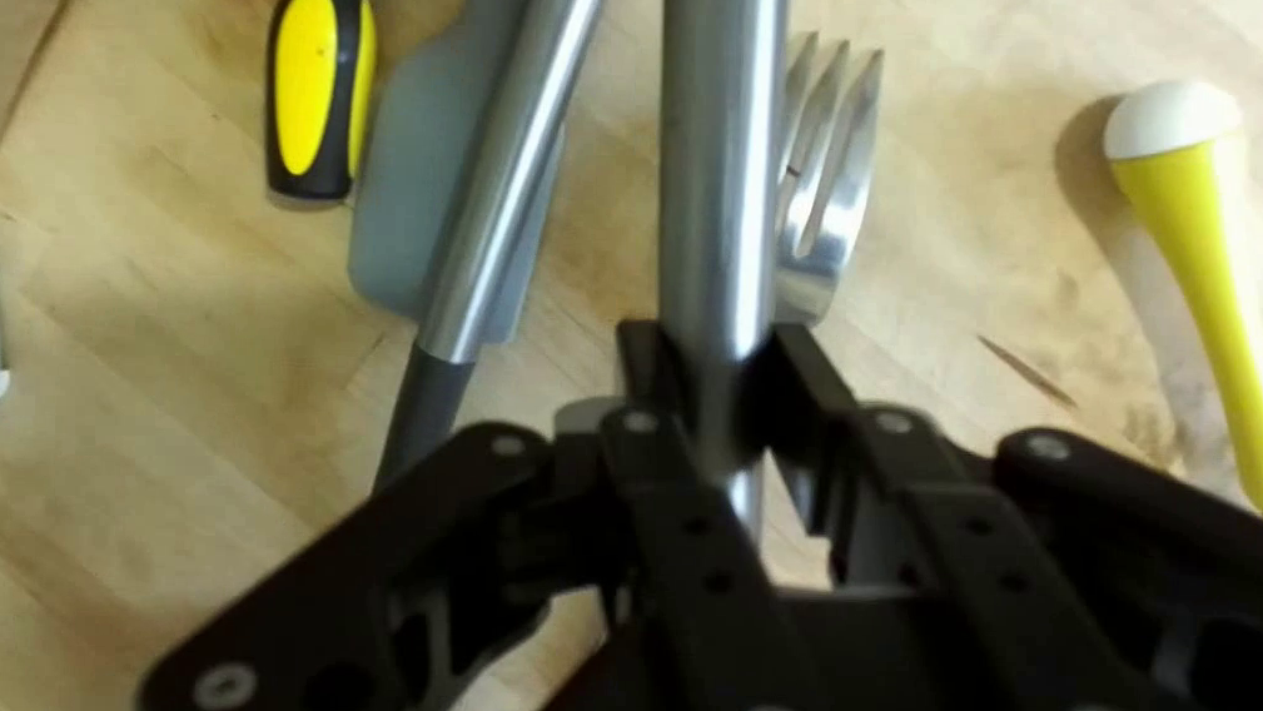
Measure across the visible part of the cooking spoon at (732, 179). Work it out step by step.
True span ≈ 1.9 cm
Opposite edges: (661, 177), (778, 181)
Apparent span = √((778 − 661)² + (181 − 177)²) = 117 px
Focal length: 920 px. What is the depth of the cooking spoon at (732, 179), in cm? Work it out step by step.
Depth = focal length × true span / apparent span = 920 × 1.9 / 117 = 14.9 cm
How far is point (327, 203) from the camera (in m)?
0.269
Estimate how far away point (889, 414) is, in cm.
13.0
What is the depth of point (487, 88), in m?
0.250
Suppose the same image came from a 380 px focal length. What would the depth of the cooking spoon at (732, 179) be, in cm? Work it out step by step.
Depth = focal length × true span / apparent span = 380 × 1.9 / 117 = 6.2 cm
